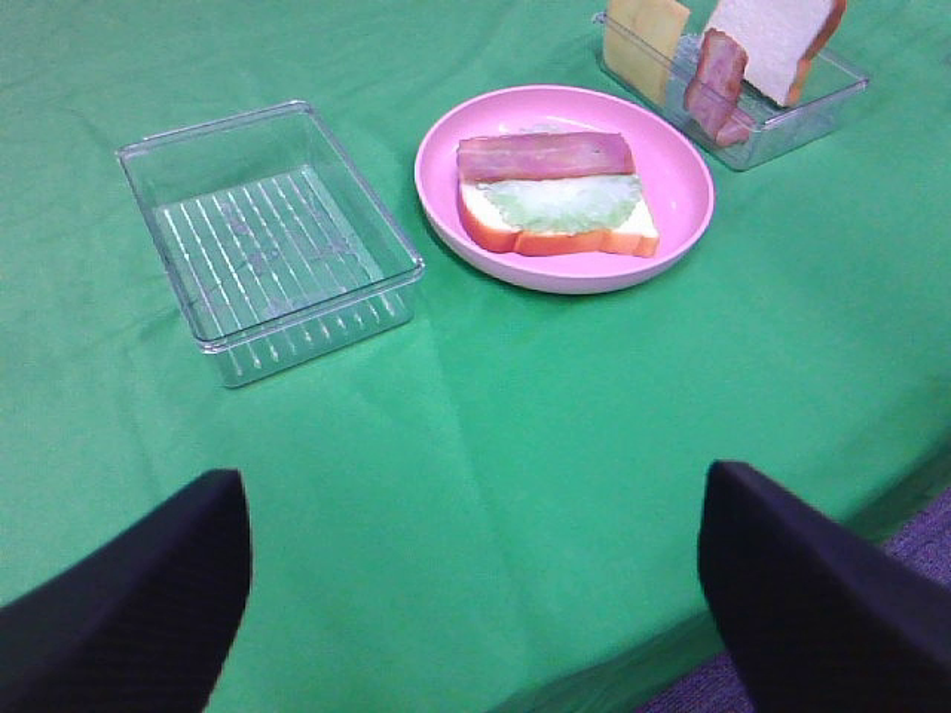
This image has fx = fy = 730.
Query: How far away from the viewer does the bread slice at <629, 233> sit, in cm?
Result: 49.4
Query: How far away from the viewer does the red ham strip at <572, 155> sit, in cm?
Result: 53.2
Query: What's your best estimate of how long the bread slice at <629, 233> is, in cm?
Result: 13.0
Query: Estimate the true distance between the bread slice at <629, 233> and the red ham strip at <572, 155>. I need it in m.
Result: 0.079
